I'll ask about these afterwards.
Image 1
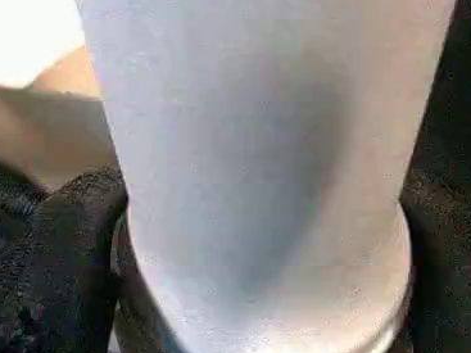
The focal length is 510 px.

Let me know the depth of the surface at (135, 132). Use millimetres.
About 61 mm
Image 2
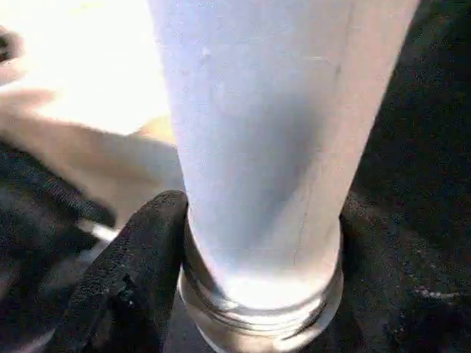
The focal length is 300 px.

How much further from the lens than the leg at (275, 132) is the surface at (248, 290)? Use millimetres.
About 28 mm
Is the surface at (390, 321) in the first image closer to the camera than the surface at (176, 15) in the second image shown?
No
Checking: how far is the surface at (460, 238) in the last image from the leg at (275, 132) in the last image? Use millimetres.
About 199 mm
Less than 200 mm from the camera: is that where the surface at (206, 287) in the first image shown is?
Yes
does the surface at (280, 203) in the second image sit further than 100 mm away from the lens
No
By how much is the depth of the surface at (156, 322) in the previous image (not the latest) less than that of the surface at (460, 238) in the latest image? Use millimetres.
105 mm
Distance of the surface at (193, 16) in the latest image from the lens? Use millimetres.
About 44 mm
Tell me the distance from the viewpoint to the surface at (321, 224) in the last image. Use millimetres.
About 70 mm
